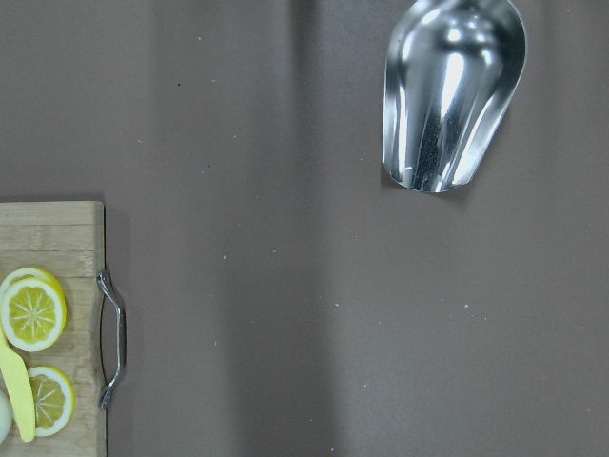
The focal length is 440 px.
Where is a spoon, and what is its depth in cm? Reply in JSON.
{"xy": [455, 52], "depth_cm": 32.8}
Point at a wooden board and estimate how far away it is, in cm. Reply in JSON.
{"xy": [55, 237], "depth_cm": 37.5}
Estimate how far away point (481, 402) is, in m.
0.350
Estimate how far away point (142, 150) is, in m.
0.385
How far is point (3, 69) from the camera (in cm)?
40.2
